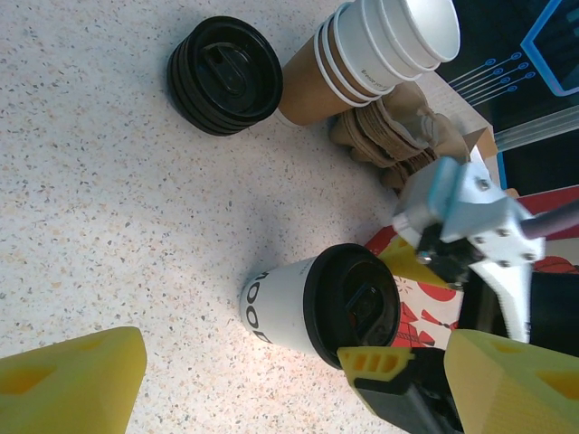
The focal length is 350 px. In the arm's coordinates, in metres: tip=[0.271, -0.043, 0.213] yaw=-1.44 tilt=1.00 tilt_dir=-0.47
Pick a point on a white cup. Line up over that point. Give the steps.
White cup: pixel (425, 26)
Where the gripper would land: (99, 329)
Offset right in the image ≈ 0.144 m
Offset up in the image ≈ 0.216 m
Image right, in the arm's axes = (cos(yaw), sin(yaw)) = (cos(-1.44), sin(-1.44)) = (0.130, -0.991)
Image up, in the arm's axes = (-sin(yaw), cos(yaw)) = (0.991, 0.130)
Move = offset right × image right + offset up × image up = 0.144 × (0.130, -0.991) + 0.216 × (0.991, 0.130) = (0.233, -0.115) m
Goal = tip + move = (0.271, -0.043) + (0.233, -0.115) = (0.504, -0.158) m
Distance to move = √(0.233² + (-0.115)²) = 0.260 m
Lined up before moving (within 0.02 m)? 0.260 ≥ 0.02, so no
